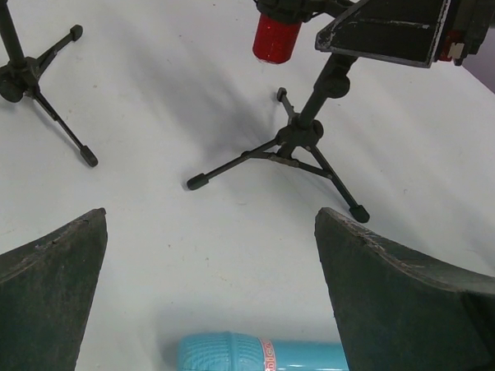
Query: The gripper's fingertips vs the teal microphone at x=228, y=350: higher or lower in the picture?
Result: higher
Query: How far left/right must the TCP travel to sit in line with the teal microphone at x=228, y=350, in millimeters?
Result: right 11 mm
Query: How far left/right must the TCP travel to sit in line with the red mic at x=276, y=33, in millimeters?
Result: right 57 mm
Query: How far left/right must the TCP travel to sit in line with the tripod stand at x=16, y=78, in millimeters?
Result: left 201 mm
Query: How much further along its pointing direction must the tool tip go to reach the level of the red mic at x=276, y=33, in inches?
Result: roughly 8 in
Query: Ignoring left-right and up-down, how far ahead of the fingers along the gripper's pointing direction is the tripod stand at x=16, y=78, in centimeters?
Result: roughly 23 cm
